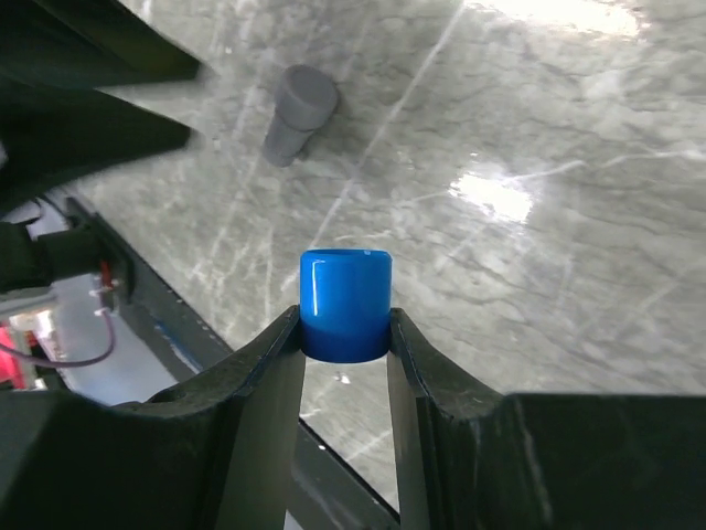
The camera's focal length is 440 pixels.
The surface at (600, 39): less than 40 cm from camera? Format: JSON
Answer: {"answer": true}
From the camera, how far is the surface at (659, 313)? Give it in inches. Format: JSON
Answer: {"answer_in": 6.6}
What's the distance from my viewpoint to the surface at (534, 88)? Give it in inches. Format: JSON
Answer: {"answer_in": 7.0}
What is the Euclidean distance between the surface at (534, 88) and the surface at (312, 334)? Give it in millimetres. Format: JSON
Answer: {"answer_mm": 136}
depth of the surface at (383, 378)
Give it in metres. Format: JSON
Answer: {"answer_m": 0.283}
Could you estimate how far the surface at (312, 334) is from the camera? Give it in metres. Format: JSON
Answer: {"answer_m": 0.125}
